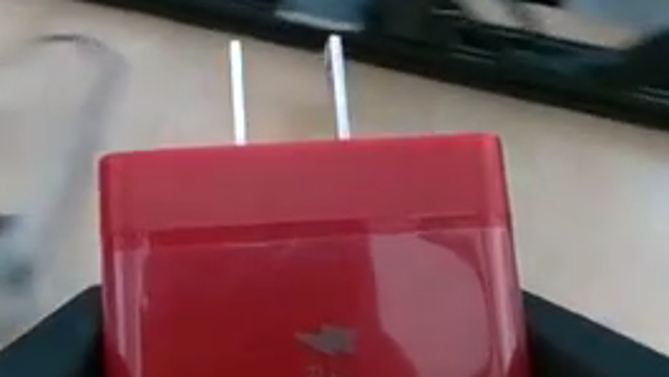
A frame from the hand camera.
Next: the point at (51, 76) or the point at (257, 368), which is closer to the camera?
The point at (257, 368), it seems.
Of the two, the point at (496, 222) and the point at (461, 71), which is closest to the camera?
The point at (496, 222) sits closer.
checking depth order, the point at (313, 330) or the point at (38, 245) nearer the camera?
The point at (313, 330).
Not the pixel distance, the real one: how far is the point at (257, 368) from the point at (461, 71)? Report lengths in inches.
Best guess: 19.4 inches.
